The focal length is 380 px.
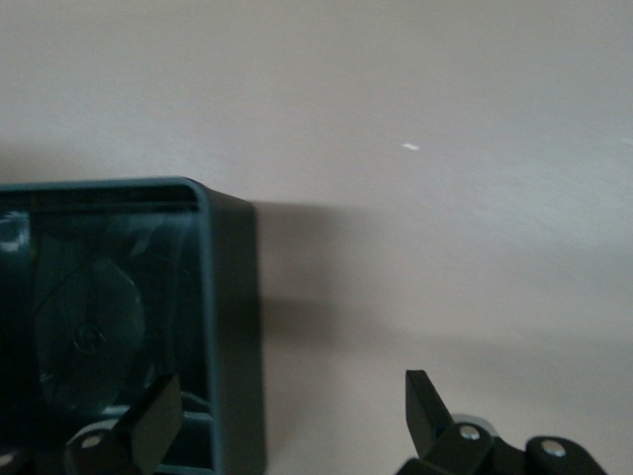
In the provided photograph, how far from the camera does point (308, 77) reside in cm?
27.0

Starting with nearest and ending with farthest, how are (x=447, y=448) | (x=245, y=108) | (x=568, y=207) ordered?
(x=447, y=448)
(x=568, y=207)
(x=245, y=108)

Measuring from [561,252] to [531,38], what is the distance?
14.0 centimetres

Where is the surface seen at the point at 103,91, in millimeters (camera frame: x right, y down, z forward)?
(-170, -116, 299)

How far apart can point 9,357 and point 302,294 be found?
261 mm

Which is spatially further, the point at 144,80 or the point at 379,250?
the point at 144,80

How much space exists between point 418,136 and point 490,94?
52 millimetres

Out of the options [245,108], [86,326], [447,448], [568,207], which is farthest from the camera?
[86,326]

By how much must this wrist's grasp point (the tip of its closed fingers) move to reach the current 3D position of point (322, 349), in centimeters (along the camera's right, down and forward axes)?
(1.4, 2.1, 11.7)

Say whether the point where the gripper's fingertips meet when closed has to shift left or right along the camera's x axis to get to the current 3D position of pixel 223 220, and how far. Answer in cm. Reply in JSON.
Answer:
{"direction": "left", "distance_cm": 4.0}

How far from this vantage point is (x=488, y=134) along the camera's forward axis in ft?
0.826

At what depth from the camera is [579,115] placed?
0.793 feet

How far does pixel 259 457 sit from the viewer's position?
0.880ft

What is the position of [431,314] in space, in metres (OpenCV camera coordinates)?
(0.078, 0.052, 0.266)

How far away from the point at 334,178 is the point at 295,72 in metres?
0.081

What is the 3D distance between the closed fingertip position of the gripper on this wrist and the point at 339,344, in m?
0.119

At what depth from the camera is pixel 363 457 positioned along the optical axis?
0.921ft

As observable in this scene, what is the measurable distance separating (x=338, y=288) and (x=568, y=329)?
0.155 m

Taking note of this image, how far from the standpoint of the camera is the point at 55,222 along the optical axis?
306mm

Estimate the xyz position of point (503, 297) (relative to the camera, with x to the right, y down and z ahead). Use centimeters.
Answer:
(12.5, 3.9, 25.7)

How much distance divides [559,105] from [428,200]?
0.101 m

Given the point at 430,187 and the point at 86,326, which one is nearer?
the point at 430,187

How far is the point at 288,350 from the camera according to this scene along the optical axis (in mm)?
285

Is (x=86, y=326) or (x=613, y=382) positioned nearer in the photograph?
(x=613, y=382)

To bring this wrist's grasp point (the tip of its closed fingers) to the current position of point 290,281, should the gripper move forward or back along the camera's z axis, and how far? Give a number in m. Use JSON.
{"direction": "forward", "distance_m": 0.118}

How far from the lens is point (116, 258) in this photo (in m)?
0.298

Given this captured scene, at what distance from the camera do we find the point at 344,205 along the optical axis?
271 millimetres
